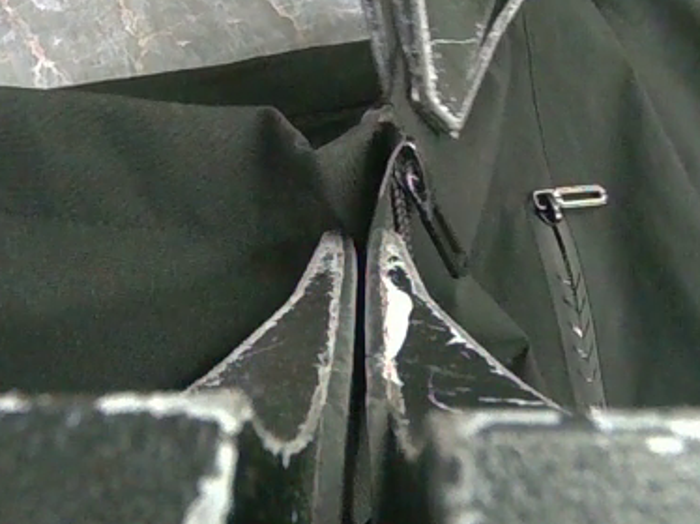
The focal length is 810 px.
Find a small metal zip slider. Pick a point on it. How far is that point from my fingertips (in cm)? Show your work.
Where the fingertips would meet: at (363, 251), depth ≈ 14.9 cm
Small metal zip slider: at (579, 195), depth ≈ 30.2 cm
Forward = object depth − fingertip depth = 30.2 − 14.9 = 15.3 cm
Right of the fingertips ≈ 7.8 cm
Down from the fingertips ≈ -0.2 cm
Total distance = √(forward² + right² + down²) = √(15.3² + 7.8² + (-0.2)²) = 17.2 cm
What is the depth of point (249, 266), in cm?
26.3
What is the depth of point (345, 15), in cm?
32.8
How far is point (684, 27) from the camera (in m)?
0.34
